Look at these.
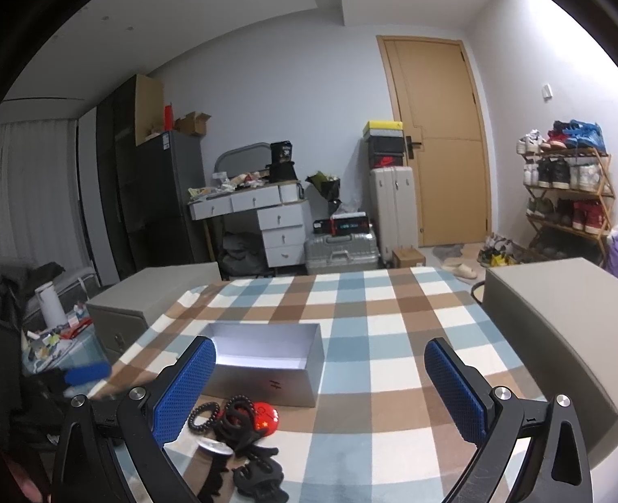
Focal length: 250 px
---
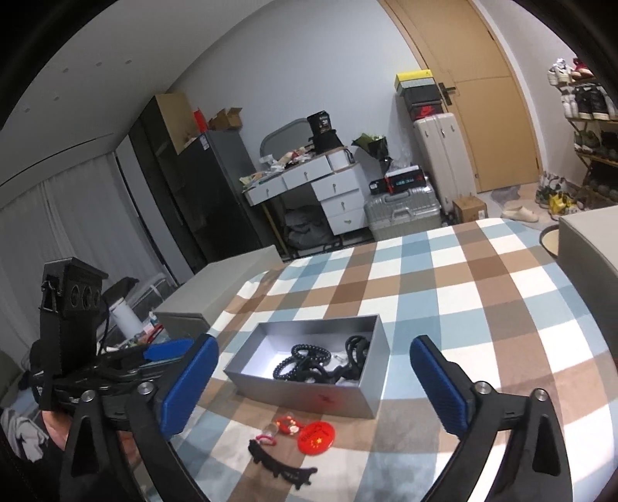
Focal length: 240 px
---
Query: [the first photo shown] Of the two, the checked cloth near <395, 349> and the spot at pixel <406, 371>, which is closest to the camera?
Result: The spot at pixel <406, 371>.
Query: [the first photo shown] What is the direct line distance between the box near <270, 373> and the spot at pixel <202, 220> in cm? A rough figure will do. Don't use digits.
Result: Two hundred sixteen centimetres.
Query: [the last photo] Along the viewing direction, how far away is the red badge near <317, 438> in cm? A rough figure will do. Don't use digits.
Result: Twenty centimetres.
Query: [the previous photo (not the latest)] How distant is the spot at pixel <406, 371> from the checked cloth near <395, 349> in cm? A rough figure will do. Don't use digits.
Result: Five centimetres.
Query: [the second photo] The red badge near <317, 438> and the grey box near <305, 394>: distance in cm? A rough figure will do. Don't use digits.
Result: Five centimetres.
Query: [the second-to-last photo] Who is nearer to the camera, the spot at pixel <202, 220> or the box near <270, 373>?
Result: The box near <270, 373>.
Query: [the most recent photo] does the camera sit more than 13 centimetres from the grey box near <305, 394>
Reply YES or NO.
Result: YES.
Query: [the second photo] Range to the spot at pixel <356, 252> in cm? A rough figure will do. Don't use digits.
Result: Fifty-nine centimetres.
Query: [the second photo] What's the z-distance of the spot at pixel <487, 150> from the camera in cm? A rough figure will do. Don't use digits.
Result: One hundred forty-seven centimetres.
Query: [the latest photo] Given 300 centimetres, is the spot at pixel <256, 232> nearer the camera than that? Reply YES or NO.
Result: YES.
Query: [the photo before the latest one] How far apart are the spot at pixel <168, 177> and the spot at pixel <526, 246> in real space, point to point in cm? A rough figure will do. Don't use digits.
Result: Three hundred six centimetres.
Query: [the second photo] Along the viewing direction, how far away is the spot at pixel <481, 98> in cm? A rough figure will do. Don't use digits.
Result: One hundred twenty-five centimetres.
